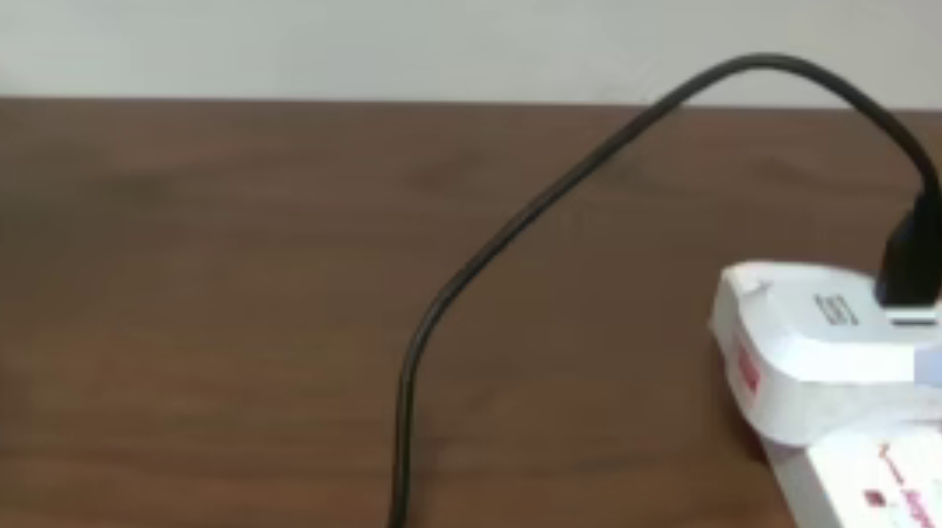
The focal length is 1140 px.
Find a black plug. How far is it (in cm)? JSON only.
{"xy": [912, 270], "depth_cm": 31.8}
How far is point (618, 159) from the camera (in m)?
0.547
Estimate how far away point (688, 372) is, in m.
0.399
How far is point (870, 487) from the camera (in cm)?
30.2
